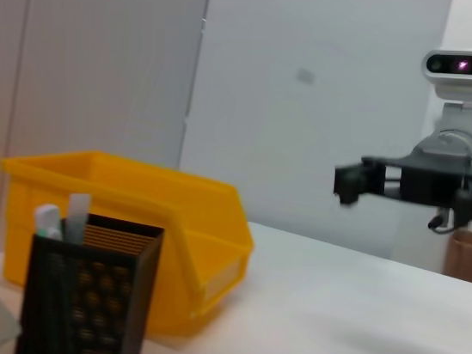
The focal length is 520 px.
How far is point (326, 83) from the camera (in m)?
0.90
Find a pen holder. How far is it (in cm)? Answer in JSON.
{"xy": [88, 290], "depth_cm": 35.0}
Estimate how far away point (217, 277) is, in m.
0.49
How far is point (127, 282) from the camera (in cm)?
35.0
